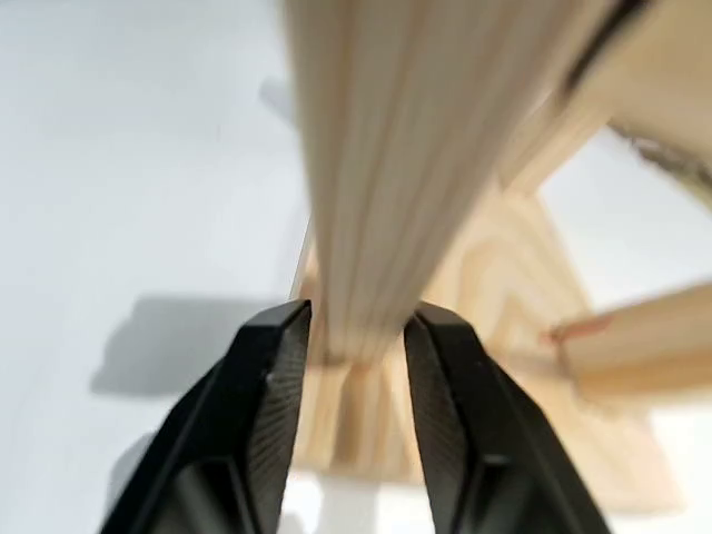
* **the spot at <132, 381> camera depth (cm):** 12.2
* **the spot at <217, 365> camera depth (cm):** 6.7
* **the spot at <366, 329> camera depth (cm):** 9.6
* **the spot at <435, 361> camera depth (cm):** 6.5
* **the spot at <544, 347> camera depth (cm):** 16.8
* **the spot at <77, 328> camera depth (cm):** 12.8
